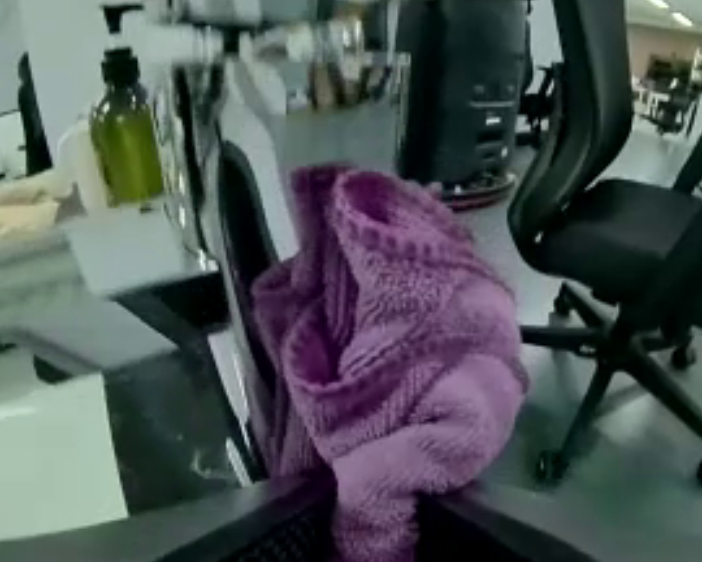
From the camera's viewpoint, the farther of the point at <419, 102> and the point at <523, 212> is the point at <419, 102>.
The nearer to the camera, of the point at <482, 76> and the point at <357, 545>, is the point at <357, 545>.
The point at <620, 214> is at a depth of 24 inches.
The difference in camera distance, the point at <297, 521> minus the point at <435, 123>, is -57 inches.
